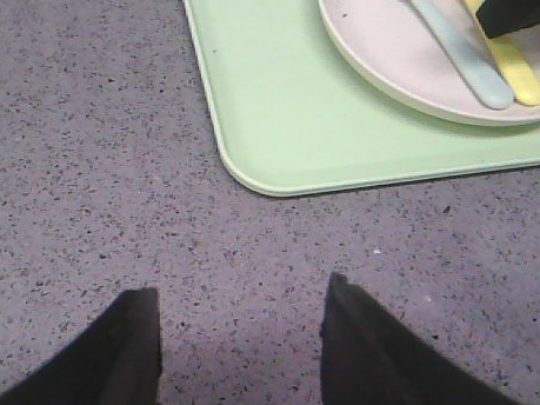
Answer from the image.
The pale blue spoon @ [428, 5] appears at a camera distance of 41.1 cm.
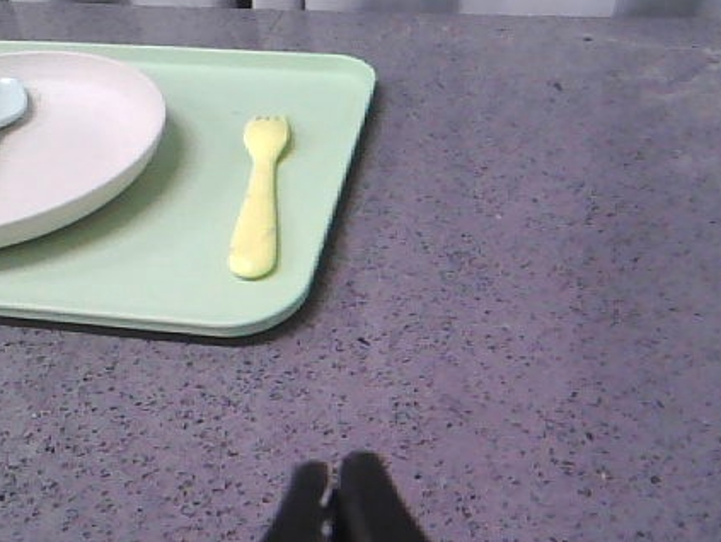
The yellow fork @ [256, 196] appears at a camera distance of 43.5 cm.
